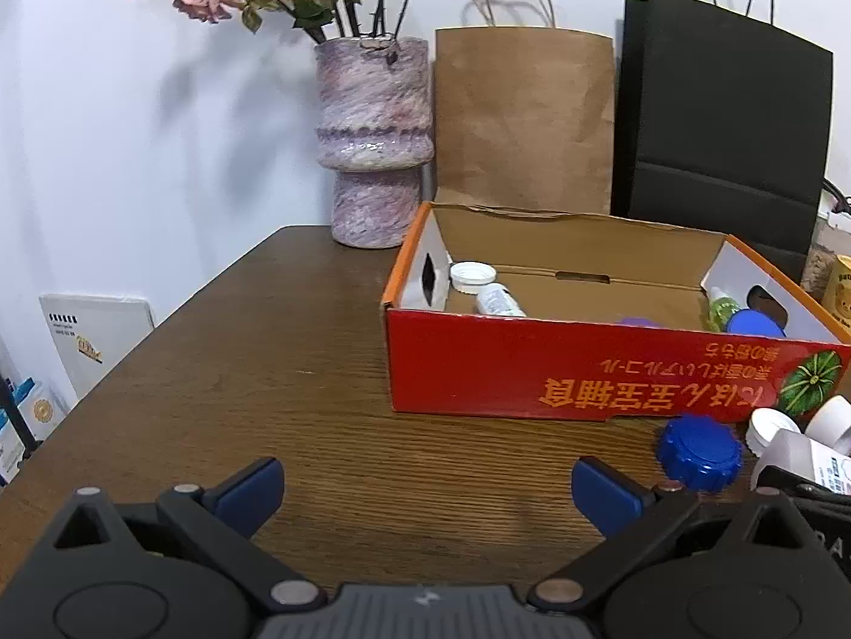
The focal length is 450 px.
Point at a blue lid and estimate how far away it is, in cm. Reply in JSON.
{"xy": [745, 323], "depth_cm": 29.0}
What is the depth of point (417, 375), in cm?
25.5
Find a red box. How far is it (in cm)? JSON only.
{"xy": [581, 273], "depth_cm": 45.1}
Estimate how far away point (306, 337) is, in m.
0.350
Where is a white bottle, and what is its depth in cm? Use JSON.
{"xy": [493, 301], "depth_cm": 34.1}
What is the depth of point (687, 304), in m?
0.411
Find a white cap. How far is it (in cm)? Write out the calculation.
Position in the image: (469, 276)
Endpoints: (450, 277), (495, 277)
Apparent span = 495 - 450 = 45 px
Actual span: about 4.1 cm
Depth = focal length * actual span / apparent span = 450 * 4.1 / 45 = 41.0 cm
